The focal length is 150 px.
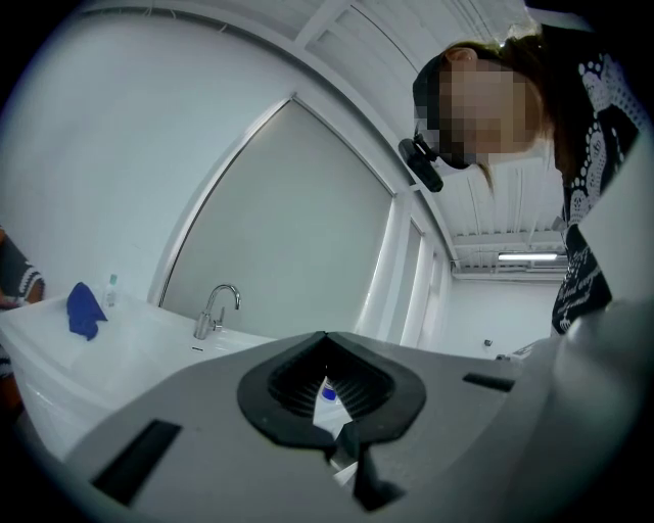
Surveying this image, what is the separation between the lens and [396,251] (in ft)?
5.111

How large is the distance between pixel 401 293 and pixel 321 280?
1.365 meters

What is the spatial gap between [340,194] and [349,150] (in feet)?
1.910

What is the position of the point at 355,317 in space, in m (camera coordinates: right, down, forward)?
(0.291, 0.546, 1.388)

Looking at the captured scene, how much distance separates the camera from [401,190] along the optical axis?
178.0cm

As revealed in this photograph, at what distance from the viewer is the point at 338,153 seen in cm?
128.7

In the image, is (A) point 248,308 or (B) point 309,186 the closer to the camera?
(A) point 248,308

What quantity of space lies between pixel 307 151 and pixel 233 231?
84.6 cm

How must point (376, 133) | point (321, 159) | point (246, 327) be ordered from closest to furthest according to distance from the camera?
point (246, 327) → point (321, 159) → point (376, 133)

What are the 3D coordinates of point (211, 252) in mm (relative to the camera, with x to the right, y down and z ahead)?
(-596, -35, 708)

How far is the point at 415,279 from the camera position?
88.50 inches

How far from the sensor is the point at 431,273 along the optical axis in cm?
277.8

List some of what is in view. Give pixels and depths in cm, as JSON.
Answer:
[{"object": "tap", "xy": [202, 326], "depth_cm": 48.8}]

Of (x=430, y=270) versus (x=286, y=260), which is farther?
(x=430, y=270)

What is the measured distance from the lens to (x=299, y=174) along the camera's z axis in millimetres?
1037

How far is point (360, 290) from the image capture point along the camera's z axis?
1430 mm

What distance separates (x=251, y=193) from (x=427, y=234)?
273.2 cm

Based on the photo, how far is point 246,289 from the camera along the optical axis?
82.0 centimetres
